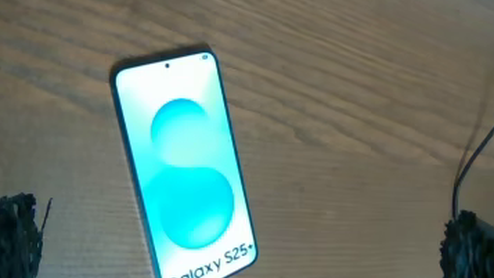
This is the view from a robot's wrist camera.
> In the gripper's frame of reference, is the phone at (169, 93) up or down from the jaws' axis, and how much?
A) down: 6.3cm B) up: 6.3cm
A) down: 6.3cm
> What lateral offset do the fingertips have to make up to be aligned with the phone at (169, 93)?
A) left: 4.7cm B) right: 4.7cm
A) left: 4.7cm
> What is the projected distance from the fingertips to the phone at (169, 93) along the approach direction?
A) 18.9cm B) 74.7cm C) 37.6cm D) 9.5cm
A) 18.9cm
